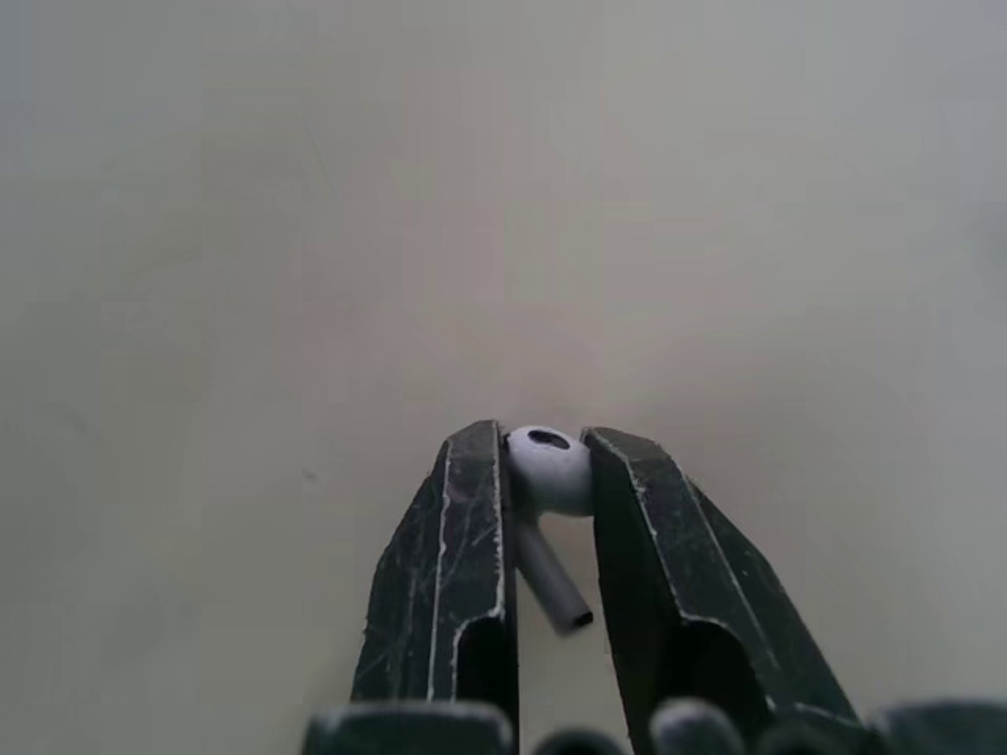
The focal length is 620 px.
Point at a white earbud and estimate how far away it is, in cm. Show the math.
Location: (551, 463)
Edge pixels: (547, 429), (551, 512)
Size in pixels = sqrt((551 - 547)**2 + (512 - 429)**2) = 83 px
Actual size ~ 1.3 cm
Depth = focal length * actual size / size in pixels = 620 * 1.3 / 83 = 9.7 cm
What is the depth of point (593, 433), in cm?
9.5
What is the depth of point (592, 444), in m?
0.095
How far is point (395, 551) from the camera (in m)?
0.068
